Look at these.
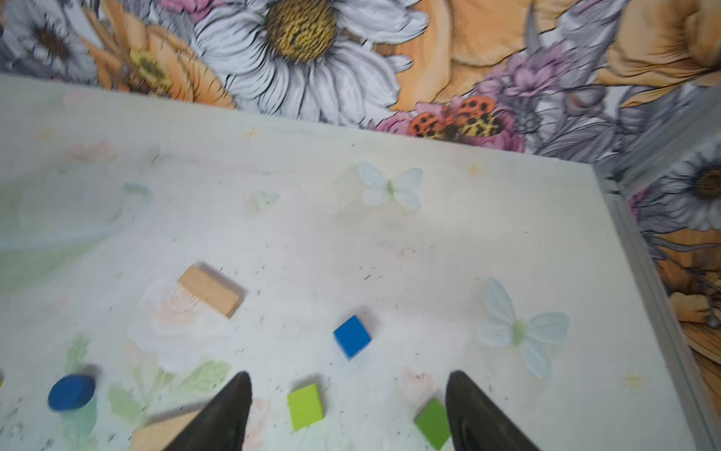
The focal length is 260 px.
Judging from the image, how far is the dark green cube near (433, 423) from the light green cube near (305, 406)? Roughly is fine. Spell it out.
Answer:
Twelve centimetres.
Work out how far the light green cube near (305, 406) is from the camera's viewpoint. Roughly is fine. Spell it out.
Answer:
Twenty-four centimetres.
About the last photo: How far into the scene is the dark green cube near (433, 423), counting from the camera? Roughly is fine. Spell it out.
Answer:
Twenty-five centimetres.
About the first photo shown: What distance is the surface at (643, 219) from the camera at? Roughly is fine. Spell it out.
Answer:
Forty-six centimetres.
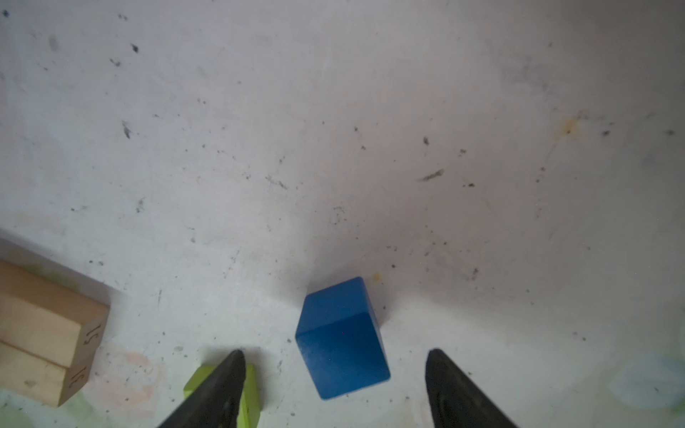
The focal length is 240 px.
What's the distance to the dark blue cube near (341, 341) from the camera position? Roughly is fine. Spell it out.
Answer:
Nine centimetres.
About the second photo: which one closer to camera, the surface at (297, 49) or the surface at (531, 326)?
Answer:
The surface at (297, 49).
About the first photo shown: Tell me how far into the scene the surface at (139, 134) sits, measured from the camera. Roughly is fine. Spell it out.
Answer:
Forty-two centimetres.
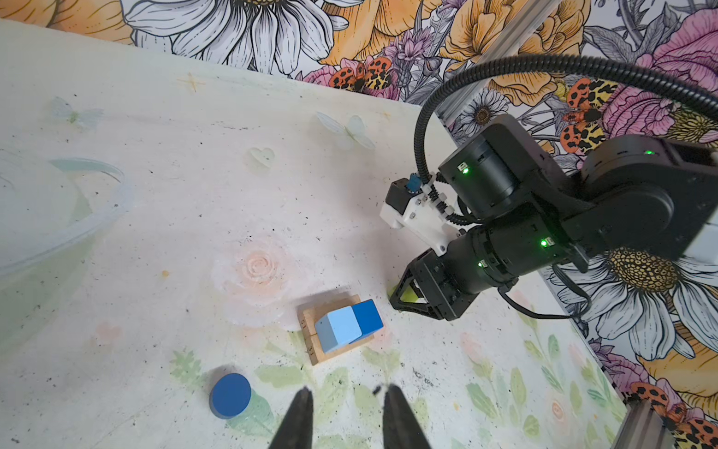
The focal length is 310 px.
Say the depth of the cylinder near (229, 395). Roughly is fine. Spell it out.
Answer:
Twenty-four centimetres.
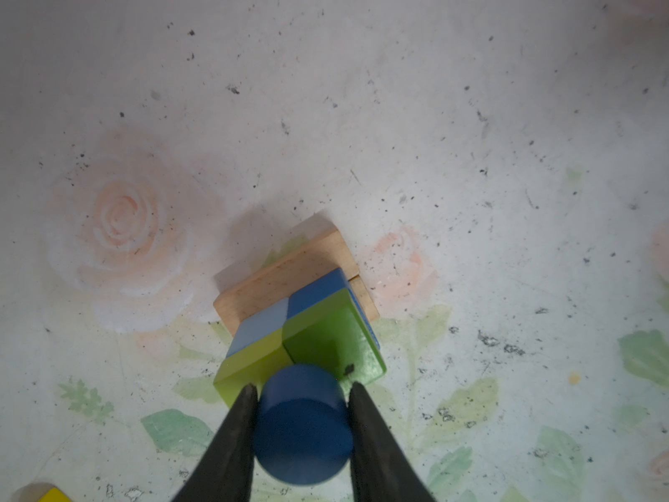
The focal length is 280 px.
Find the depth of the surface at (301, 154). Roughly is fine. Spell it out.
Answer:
Fourteen centimetres.
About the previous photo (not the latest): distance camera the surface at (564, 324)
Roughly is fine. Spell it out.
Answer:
Sixty centimetres.
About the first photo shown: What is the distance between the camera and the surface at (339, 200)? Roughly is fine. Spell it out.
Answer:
Thirty-nine centimetres.
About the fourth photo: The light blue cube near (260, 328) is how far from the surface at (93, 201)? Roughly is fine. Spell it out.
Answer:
Eleven centimetres.
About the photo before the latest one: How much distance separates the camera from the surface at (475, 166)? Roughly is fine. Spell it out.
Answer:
Twenty-five centimetres.
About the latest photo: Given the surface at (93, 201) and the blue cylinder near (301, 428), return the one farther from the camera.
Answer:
The surface at (93, 201).
